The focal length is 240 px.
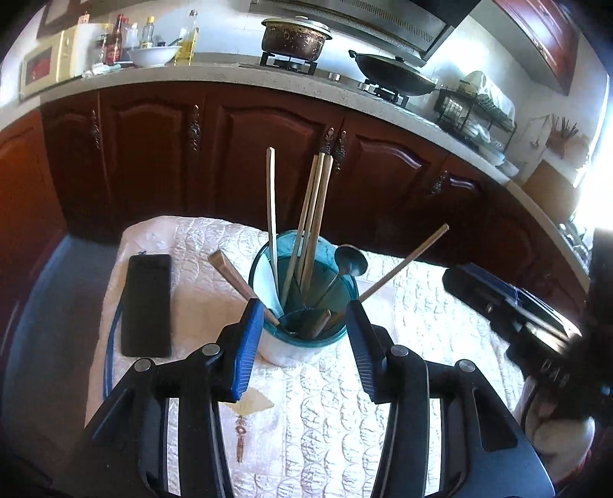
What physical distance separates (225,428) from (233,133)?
68.4cm

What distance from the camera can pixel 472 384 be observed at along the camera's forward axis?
5.6 cm

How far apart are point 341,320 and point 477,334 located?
40.7cm

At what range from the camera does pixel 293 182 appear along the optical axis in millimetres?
739

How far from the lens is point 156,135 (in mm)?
564

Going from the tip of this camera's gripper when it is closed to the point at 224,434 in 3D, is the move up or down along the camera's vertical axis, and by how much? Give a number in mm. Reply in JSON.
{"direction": "down", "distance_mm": 177}

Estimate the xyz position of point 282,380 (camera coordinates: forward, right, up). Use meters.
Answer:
(0.274, -0.027, -0.168)

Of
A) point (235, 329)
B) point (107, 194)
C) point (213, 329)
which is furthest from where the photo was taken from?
point (107, 194)

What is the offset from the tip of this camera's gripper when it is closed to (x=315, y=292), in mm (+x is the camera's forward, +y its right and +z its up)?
(154, 16, -16)

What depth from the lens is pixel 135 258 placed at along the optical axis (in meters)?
0.30

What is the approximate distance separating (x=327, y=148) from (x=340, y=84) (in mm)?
218

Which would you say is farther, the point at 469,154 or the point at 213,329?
the point at 469,154

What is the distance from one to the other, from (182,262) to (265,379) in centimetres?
21.0

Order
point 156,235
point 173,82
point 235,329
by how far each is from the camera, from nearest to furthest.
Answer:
1. point 235,329
2. point 156,235
3. point 173,82

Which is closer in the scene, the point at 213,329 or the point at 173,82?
the point at 213,329

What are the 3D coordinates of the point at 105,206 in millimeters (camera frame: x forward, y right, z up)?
(707, -811, 183)

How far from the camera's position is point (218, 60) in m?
0.78

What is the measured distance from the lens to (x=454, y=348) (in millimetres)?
370

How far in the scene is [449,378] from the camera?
0.07m

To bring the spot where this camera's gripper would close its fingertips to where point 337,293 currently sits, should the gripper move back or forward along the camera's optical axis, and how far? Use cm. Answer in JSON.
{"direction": "forward", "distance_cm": 14.1}

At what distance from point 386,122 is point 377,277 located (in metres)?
0.48

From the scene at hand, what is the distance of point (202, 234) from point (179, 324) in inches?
5.66

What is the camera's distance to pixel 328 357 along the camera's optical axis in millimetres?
312

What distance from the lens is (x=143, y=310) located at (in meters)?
0.27

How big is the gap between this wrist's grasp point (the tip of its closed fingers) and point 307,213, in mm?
144

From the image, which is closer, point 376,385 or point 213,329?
point 376,385

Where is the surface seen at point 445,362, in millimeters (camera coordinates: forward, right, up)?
(343, 262, -206)
